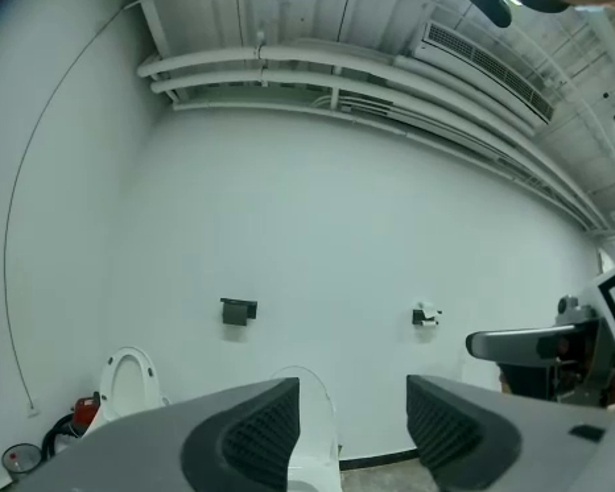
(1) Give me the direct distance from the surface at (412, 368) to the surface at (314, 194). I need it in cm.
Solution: 130.9 centimetres
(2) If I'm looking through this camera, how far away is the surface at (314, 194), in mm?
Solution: 1312 millimetres
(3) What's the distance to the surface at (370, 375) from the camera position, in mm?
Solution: 984 millimetres
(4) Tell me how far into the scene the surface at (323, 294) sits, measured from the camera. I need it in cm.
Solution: 112.6 centimetres
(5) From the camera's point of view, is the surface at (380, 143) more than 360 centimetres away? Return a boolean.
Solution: false
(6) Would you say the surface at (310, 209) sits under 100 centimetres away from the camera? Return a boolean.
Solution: false
